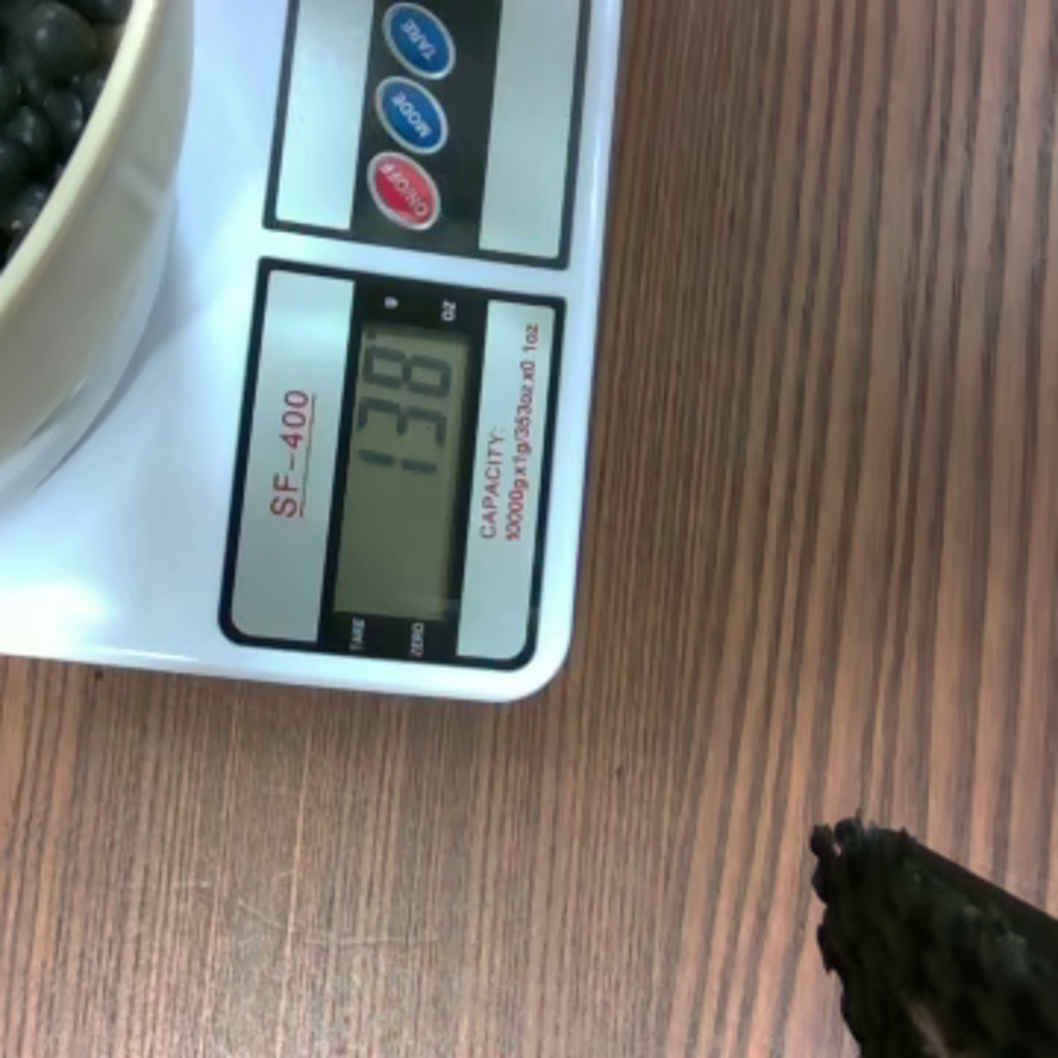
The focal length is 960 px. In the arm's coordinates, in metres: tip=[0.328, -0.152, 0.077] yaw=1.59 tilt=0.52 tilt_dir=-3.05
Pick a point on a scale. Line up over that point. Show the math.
Scale: pixel (304, 515)
Going straight down, the gripper lands at: (418, 738)
Gap right in the image ≈ -0.019 m
Gap up in the image ≈ 0.041 m
Image right, in the arm's axes = (cos(yaw), sin(yaw)) = (cos(1.59), sin(1.59)) = (-0.019, 1.000)
Image up, in the arm's axes = (-sin(yaw), cos(yaw)) = (-1.000, -0.019)
Move = gap right × image right + gap up × image up = -0.019 × (-0.019, 1.000) + 0.041 × (-1.000, -0.019) = (-0.041, -0.020) m
New position = tip + move = (0.328, -0.152) + (-0.041, -0.020) = (0.287, -0.172) m
Distance to move = √((-0.041)² + (-0.020)²) = 0.046 m
Lined up to begin with (within 0.02 m)? 0.046 ≥ 0.02, so no
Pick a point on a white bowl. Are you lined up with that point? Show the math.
White bowl: pixel (42, 348)
Going straight down, the gripper lands at: (418, 738)
Gap right in the image ≈ -0.038 m
Gap up in the image ≈ 0.054 m
Image right, in the arm's axes = (cos(yaw), sin(yaw)) = (cos(1.59), sin(1.59)) = (-0.019, 1.000)
Image up, in the arm's axes = (-sin(yaw), cos(yaw)) = (-1.000, -0.019)
Move = gap right × image right + gap up × image up = -0.038 × (-0.019, 1.000) + 0.054 × (-1.000, -0.019) = (-0.053, -0.039) m
New position = tip + move = (0.328, -0.152) + (-0.053, -0.039) = (0.275, -0.191) m
Distance to move = √((-0.053)² + (-0.039)²) = 0.066 m
Lined up (within 0.02 m)? 0.066 ≥ 0.02, so no
